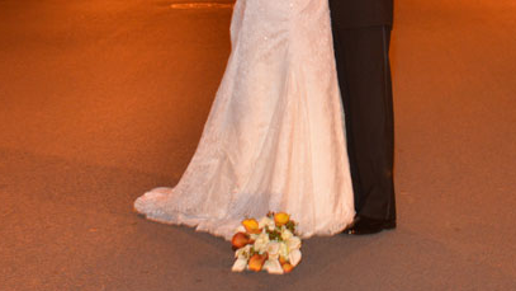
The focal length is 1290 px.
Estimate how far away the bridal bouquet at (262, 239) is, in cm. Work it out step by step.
Edge pixels: (230, 242), (301, 242)
Real span: about 30.6 cm
Apparent span = 301 - 230 = 71 px
Depth = focal length * real span / apparent span = 1290 * 30.6 / 71 = 556.0 cm
